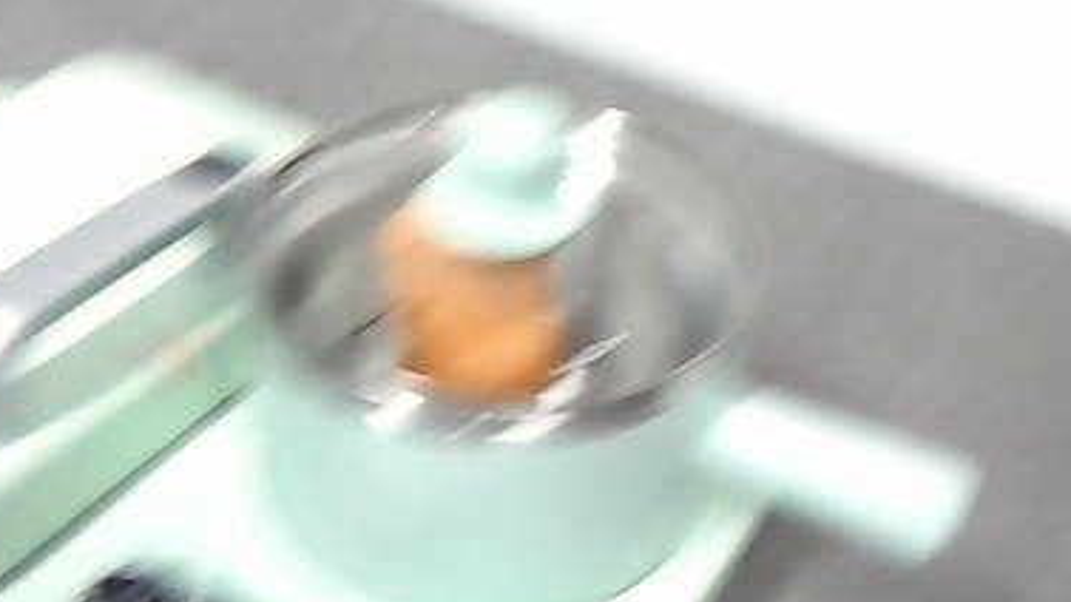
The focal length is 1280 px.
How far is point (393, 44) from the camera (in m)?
0.769
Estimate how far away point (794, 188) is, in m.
0.720
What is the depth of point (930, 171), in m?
0.755
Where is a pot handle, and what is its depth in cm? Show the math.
Position in the image: (876, 486)
Edge pixels: (712, 429), (960, 519)
Apparent span = √((960 - 712)² + (519 - 429)²) = 264 px
Actual span ≈ 8.0 cm
Depth = focal length · actual span / apparent span = 1280 · 8.0 / 264 = 38.8 cm
